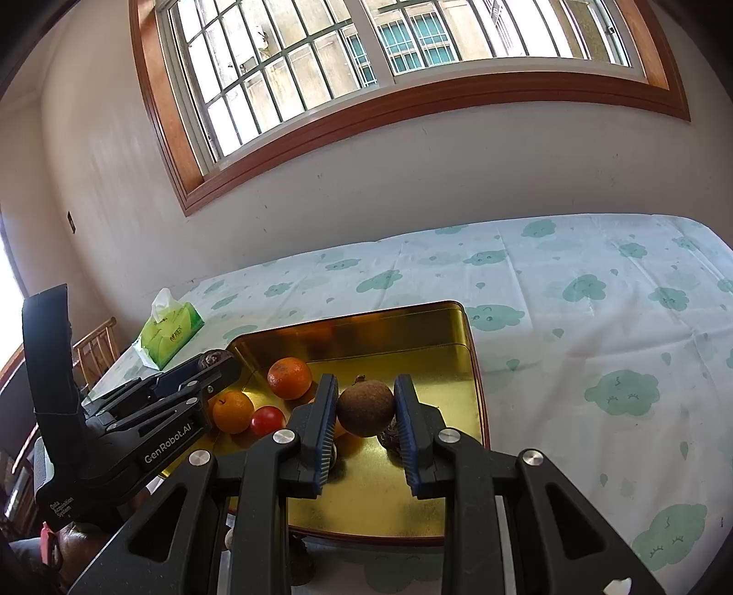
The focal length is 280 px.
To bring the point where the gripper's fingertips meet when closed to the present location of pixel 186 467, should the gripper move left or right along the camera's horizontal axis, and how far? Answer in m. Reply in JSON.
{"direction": "left", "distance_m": 0.051}

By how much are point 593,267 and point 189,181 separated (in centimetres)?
109.9

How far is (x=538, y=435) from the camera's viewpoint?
14.8cm

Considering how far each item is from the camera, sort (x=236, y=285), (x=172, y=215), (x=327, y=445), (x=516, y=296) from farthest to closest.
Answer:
(x=172, y=215) > (x=236, y=285) > (x=516, y=296) > (x=327, y=445)

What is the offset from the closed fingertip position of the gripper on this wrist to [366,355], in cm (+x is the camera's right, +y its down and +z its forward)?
(0.0, 0.7, 14.2)

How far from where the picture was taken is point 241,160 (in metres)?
0.635

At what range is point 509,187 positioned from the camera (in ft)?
1.615

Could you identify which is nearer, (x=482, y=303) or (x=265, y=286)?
(x=482, y=303)

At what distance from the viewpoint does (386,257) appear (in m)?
0.459

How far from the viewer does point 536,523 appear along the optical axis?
0.134ft

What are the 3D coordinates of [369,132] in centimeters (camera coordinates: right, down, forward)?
(0.8, -38.7, 52.1)

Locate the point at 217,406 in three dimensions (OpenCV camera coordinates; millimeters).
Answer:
(-135, 88, 223)

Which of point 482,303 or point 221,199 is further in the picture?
point 221,199

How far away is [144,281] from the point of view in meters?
1.208

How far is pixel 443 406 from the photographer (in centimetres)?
19.9

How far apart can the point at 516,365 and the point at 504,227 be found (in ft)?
1.004

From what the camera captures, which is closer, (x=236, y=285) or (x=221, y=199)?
(x=236, y=285)

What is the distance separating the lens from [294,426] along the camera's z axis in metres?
0.086

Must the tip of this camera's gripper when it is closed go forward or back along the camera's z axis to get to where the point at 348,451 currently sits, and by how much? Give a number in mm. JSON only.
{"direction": "forward", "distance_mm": 61}

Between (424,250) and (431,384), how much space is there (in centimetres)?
27.1

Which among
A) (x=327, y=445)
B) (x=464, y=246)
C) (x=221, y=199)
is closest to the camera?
(x=327, y=445)

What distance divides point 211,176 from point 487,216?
872 mm

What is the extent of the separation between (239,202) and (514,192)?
0.728 metres

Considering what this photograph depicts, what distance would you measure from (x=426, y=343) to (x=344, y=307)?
5.87 inches

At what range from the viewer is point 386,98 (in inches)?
17.94

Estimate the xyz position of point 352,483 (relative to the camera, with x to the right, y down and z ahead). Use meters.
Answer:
(-0.009, 0.118, 0.167)

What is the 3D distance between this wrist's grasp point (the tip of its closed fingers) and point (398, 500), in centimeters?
8.7
